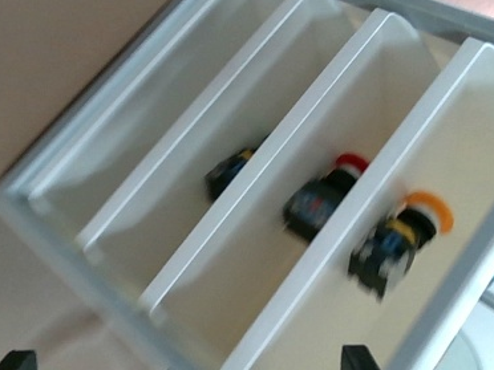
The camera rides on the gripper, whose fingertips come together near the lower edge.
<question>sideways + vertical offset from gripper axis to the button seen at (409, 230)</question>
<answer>Right by 13.2 cm; up by 0.4 cm</answer>
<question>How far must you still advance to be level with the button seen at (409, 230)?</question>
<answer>Around 17.5 cm</answer>
